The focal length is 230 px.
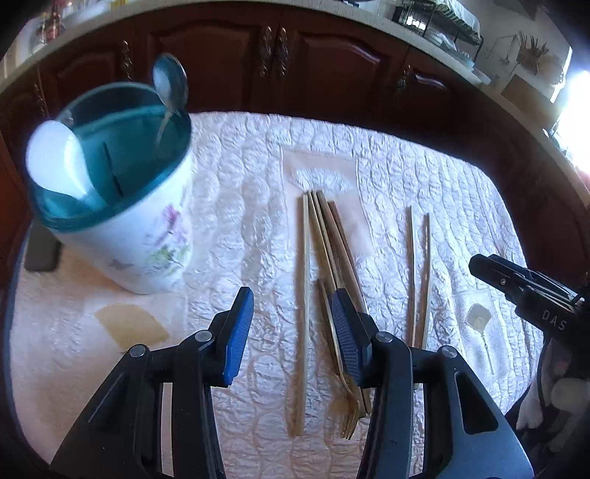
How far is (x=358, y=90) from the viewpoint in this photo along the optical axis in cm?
58.0

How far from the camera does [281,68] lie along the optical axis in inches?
19.61

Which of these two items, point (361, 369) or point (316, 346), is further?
point (316, 346)

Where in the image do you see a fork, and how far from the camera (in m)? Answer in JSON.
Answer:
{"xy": [353, 408], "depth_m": 0.142}

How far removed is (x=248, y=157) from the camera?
25.0cm

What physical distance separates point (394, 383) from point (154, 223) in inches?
5.07

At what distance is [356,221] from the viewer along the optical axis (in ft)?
0.824

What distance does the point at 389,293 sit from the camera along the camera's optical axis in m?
0.211

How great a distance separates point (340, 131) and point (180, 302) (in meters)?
0.273

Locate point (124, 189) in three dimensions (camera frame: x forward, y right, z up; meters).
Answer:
(0.133, -0.126, 0.038)

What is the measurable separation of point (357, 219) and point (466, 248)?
202mm

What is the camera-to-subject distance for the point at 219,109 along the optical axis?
57.6 centimetres

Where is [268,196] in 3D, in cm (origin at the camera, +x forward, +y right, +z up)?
(24.4, -2.5, 4.9)

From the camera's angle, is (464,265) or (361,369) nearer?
(361,369)

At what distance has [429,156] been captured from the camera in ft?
1.010

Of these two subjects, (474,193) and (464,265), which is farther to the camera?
(474,193)

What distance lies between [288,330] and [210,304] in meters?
0.067

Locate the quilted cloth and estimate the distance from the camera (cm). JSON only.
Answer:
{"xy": [239, 206], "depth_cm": 23.3}

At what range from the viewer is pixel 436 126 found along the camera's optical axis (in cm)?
70.2
